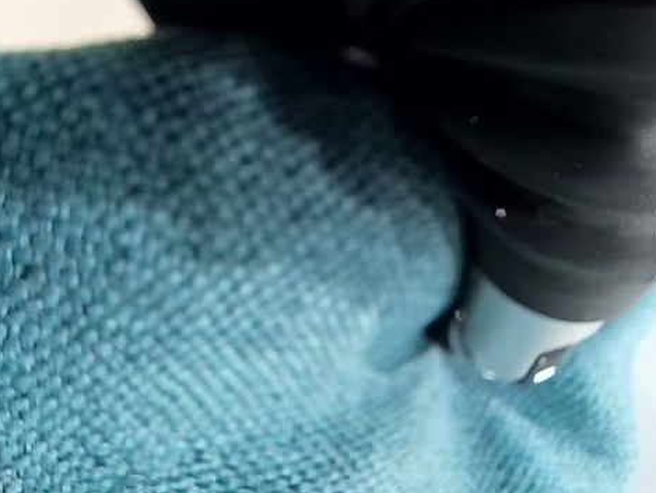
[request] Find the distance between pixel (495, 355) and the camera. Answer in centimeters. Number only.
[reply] 8.1
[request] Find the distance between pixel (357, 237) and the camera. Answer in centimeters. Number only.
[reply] 7.4
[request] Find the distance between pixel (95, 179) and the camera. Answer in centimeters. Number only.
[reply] 6.6
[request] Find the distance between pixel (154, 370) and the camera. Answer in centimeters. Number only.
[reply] 7.0
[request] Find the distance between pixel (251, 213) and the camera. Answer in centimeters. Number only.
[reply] 7.0
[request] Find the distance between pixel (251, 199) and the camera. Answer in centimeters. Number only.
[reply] 7.0
